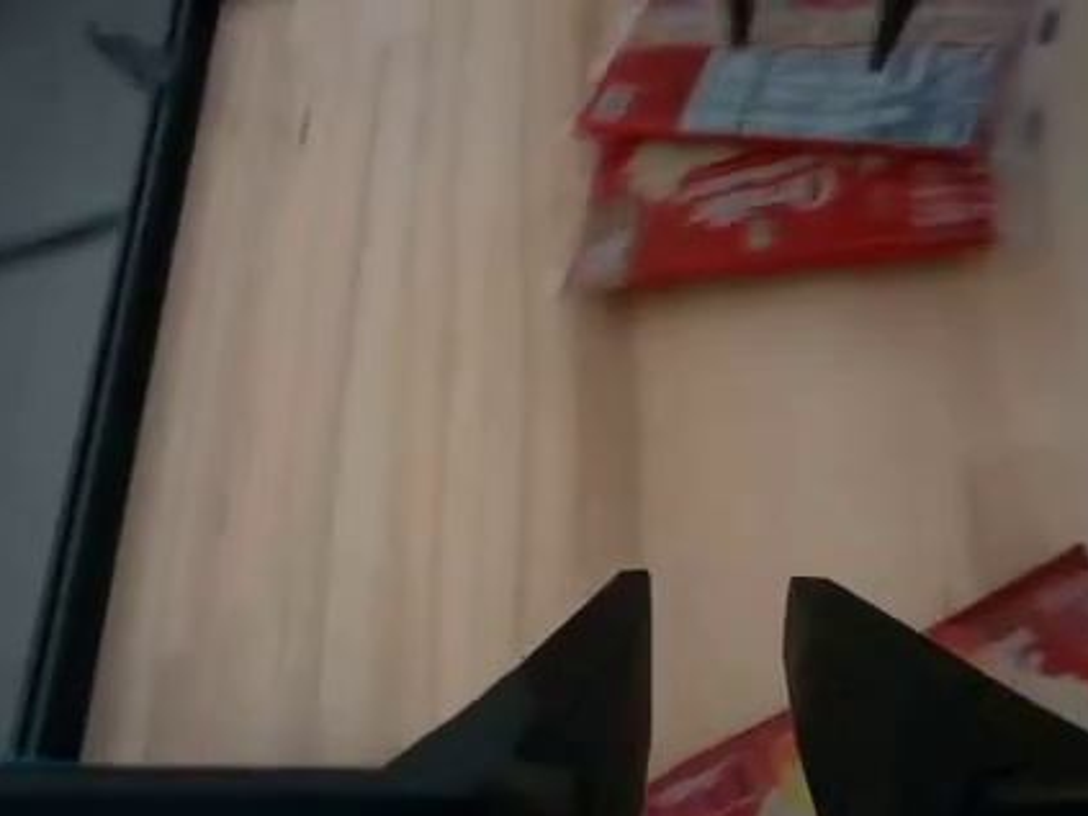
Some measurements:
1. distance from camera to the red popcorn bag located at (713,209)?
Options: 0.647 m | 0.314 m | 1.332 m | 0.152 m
0.314 m
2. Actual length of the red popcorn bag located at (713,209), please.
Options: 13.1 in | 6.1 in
6.1 in
